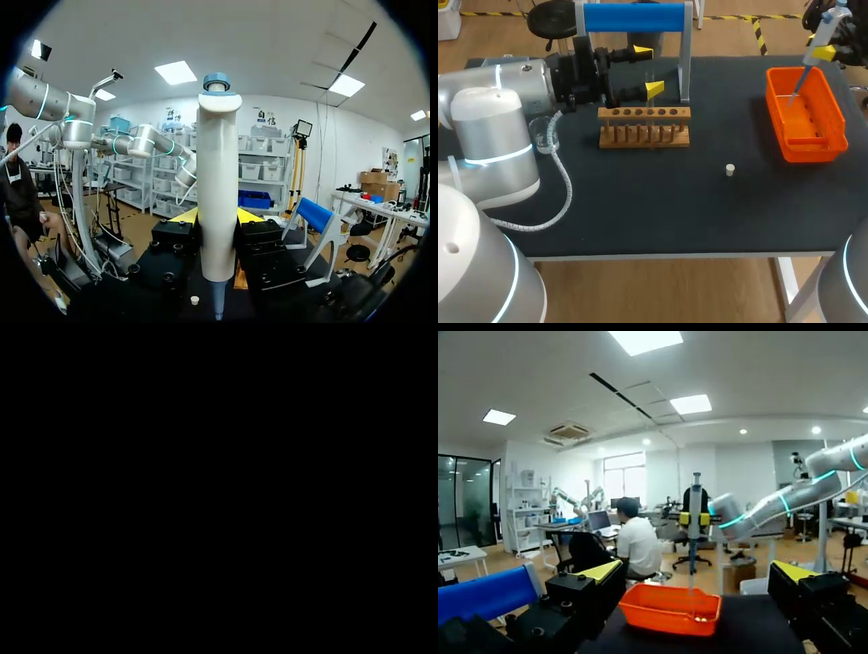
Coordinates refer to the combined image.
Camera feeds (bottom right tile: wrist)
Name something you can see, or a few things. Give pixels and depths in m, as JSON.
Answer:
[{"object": "tray", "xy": [666, 617], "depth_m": 0.457}, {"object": "pipette", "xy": [693, 519], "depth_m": 0.414}]

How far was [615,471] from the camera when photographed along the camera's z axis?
5952 mm

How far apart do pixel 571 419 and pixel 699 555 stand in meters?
3.446

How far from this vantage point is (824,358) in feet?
4.014

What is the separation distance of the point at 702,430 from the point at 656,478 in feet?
6.531

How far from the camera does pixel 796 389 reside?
2084 mm

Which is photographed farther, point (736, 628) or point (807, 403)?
point (807, 403)

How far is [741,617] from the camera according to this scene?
1.589 feet

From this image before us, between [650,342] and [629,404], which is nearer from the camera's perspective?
[650,342]

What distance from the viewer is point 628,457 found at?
5.815m

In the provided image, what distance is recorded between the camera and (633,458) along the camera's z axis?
5767 millimetres

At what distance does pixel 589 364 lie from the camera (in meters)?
1.837

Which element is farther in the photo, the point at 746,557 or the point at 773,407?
the point at 773,407

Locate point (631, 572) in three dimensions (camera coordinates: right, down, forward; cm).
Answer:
(-24.6, 79.3, 187.9)

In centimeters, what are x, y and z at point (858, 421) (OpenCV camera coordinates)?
(421.0, -156.4, 226.9)

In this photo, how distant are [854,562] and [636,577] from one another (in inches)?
120.37

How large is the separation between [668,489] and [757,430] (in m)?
2.813

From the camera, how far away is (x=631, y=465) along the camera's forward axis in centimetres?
579.0
